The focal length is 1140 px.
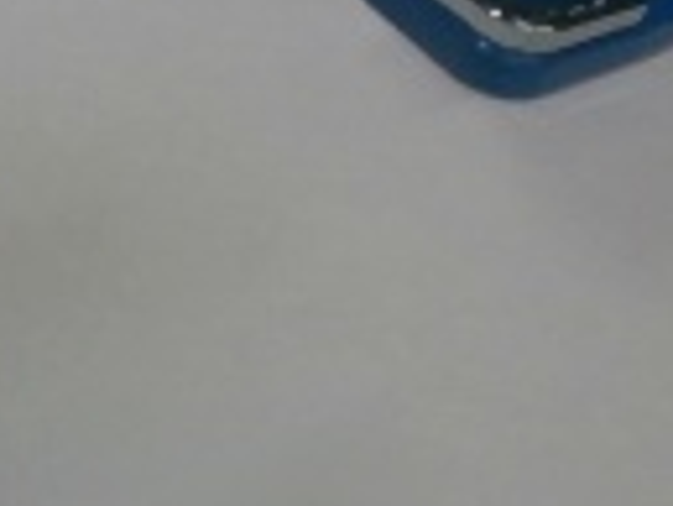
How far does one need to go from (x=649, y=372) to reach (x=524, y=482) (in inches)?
1.68

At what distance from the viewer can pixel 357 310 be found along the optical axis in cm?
21.1

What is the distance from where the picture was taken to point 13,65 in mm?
232

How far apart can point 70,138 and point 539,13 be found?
11.5cm

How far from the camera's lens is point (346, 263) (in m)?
0.219

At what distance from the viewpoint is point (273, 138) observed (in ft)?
0.786

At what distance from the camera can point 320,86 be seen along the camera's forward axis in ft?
0.843

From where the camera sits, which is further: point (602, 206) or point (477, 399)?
point (602, 206)

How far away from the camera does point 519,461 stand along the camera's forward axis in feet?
0.643

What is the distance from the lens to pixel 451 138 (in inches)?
10.13

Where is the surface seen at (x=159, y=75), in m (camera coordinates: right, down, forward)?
(-0.038, -0.037, 0.244)

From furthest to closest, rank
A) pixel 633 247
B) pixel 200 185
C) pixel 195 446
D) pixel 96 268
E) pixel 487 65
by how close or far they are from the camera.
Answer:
1. pixel 487 65
2. pixel 633 247
3. pixel 200 185
4. pixel 96 268
5. pixel 195 446

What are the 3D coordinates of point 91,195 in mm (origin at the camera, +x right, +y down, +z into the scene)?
(-46, -11, 212)

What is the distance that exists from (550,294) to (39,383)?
0.342 feet

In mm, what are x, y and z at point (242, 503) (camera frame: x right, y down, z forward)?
(-15, 39, 174)

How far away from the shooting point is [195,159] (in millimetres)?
228

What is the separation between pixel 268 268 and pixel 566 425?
6.1 centimetres

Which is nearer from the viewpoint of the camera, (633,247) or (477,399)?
(477,399)

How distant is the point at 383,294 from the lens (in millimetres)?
216

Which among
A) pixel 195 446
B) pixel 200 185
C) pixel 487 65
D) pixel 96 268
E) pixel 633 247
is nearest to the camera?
pixel 195 446

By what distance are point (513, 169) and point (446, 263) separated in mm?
39

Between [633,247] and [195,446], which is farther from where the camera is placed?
[633,247]

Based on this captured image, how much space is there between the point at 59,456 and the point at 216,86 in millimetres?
103
